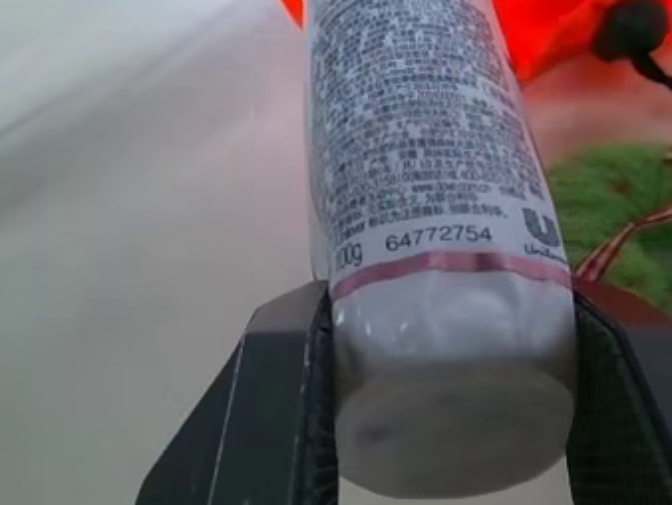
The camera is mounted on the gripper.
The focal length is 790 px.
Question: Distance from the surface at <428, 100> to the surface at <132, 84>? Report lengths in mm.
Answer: The 3D distance between the surface at <132, 84> and the surface at <428, 100> comes to 256 mm.

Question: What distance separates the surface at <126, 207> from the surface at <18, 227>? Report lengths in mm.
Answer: The estimated distance from the surface at <18, 227> to the surface at <126, 207> is 43 mm.

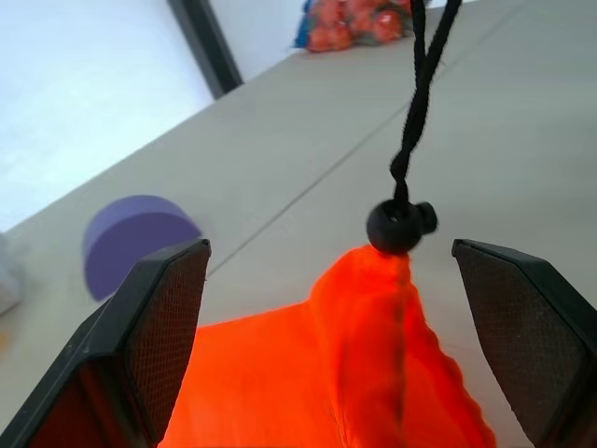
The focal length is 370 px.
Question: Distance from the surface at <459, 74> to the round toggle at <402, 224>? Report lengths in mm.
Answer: The 3D distance between the round toggle at <402, 224> and the surface at <459, 74> comes to 369 mm.

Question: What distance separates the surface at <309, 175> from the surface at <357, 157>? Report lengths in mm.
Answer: The estimated distance from the surface at <357, 157> to the surface at <309, 175> is 47 mm.

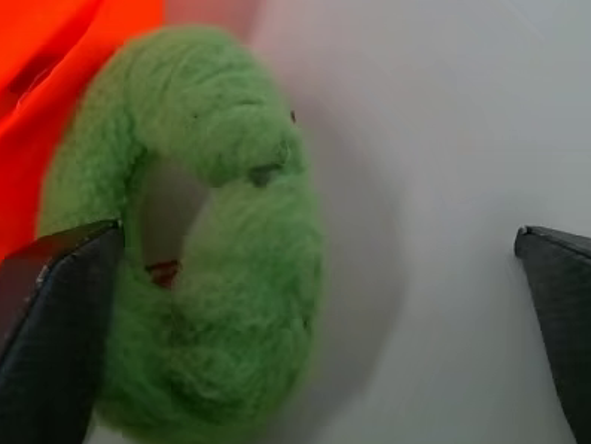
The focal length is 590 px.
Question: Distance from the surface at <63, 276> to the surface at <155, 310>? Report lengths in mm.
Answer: The 3D distance between the surface at <155, 310> and the surface at <63, 276> comes to 20 mm.

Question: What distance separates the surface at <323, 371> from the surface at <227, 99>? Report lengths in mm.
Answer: The estimated distance from the surface at <227, 99> to the surface at <323, 371> is 47 mm.

